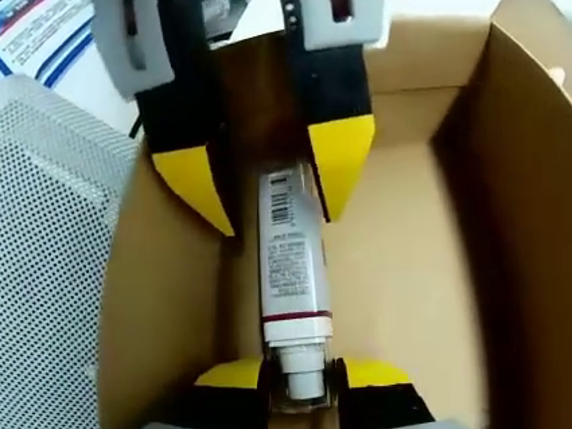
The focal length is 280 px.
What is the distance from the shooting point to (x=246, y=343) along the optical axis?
13.0 cm

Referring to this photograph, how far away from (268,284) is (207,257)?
0.101 ft

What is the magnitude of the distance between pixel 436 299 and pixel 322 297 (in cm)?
5.9

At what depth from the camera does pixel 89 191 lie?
0.172 m

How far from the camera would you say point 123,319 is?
69 millimetres

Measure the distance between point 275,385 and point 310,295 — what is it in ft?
0.145

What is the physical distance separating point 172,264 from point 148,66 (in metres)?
0.070

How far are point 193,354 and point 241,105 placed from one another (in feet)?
0.394

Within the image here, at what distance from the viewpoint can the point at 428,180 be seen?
0.150 metres

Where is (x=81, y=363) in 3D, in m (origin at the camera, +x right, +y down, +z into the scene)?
(-0.148, 0.102, 0.141)

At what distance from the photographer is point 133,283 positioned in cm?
7.8

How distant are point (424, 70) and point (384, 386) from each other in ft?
0.453

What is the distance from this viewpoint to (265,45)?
110 millimetres

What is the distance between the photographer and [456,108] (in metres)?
0.131

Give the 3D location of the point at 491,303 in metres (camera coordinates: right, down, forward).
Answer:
(0.102, 0.042, 0.108)

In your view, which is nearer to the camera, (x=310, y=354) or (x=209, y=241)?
(x=310, y=354)

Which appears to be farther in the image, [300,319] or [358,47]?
[300,319]

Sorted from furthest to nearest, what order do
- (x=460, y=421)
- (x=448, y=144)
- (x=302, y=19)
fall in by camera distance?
1. (x=448, y=144)
2. (x=460, y=421)
3. (x=302, y=19)

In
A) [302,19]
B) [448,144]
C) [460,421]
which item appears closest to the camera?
[302,19]

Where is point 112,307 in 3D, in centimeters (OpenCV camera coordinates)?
(-5.0, 2.5, 6.7)

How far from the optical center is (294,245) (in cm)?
12.6

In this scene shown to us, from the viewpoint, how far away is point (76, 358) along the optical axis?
139 millimetres
